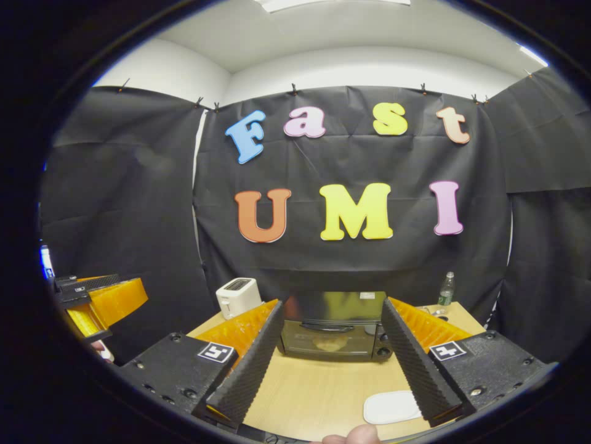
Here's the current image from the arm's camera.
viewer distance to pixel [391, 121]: 848 millimeters.
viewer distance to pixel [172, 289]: 814 millimeters.
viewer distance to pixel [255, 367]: 71 millimeters.
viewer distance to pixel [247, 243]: 984 millimeters.
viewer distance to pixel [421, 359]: 51 millimeters.
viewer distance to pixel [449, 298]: 582 millimeters.
